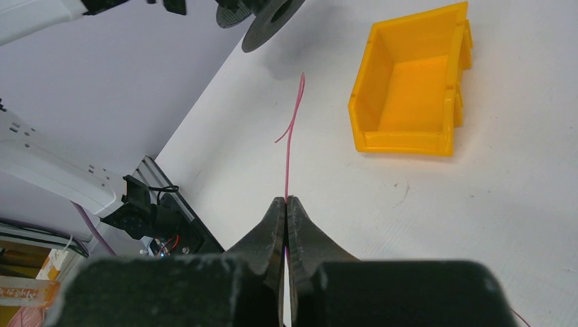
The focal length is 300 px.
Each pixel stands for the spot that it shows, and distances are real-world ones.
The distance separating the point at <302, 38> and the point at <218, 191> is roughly 14.6 inches.
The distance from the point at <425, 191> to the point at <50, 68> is 30.2 inches.
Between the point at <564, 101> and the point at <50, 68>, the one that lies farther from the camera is the point at <50, 68>.
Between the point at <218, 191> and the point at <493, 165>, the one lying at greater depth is the point at <218, 191>.
